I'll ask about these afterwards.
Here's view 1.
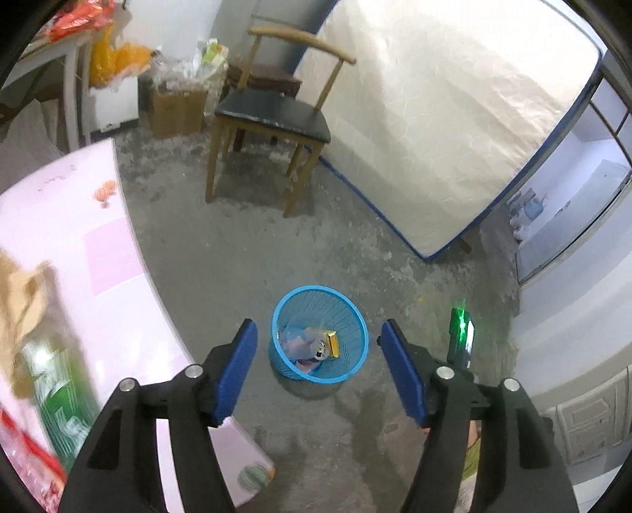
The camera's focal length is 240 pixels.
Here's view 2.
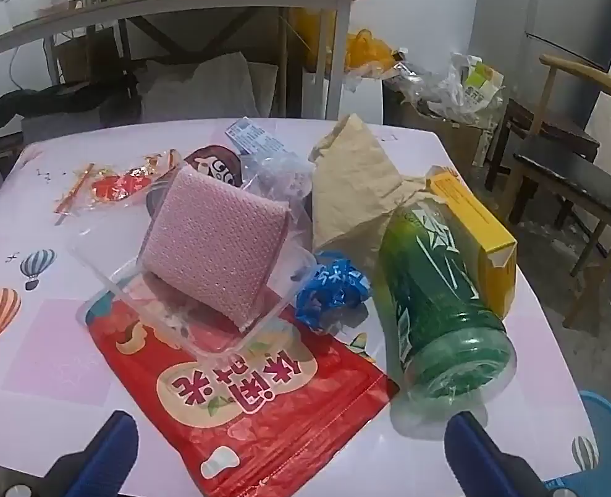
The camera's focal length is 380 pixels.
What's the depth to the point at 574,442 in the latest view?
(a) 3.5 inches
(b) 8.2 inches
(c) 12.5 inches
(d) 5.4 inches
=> b
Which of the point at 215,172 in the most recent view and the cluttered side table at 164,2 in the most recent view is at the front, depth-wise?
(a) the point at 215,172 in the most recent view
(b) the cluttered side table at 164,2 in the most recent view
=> a
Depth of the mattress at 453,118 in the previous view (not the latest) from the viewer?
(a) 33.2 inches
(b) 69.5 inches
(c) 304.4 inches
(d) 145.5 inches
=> a
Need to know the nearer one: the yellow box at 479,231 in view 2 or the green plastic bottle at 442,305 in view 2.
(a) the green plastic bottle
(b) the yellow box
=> a
